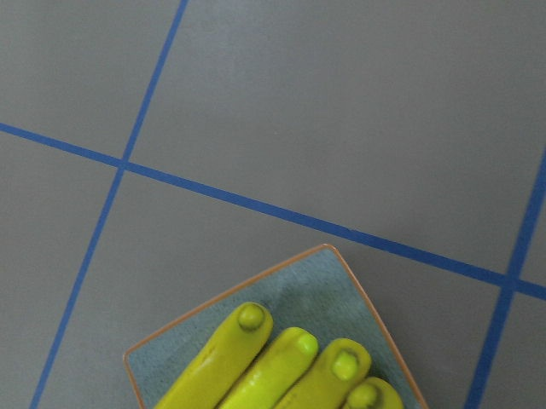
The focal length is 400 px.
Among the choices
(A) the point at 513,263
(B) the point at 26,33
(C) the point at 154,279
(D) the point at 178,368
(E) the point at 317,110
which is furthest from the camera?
(B) the point at 26,33

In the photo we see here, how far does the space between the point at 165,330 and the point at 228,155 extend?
0.182 meters

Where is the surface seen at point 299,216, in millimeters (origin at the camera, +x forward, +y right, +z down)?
(378, 25, 9)

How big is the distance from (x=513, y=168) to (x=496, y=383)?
0.172 m

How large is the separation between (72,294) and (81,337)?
1.97 inches

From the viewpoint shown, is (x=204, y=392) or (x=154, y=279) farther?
(x=154, y=279)

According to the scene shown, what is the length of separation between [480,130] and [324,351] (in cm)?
22.7

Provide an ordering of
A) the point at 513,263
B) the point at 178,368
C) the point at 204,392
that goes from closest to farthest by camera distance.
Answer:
the point at 204,392 < the point at 513,263 < the point at 178,368

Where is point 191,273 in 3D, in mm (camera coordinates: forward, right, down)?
(406, -83, 69)

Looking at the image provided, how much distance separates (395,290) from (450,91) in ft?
0.601

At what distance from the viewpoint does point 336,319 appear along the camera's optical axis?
30.4 centimetres

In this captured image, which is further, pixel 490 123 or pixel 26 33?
pixel 26 33

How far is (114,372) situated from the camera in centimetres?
41.6

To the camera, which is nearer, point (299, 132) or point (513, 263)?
point (513, 263)

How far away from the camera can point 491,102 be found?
339 millimetres

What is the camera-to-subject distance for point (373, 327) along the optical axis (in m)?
0.289

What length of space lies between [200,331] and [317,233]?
0.136 m

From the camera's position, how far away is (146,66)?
46.9 centimetres

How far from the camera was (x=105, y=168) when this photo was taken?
1.523 feet

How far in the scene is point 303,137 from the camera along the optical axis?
0.390 metres

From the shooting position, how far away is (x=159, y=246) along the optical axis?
42.3cm

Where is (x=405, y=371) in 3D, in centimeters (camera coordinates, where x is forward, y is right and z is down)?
(27.7, 9.3, 11.6)

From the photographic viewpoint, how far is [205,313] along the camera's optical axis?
33.0 cm
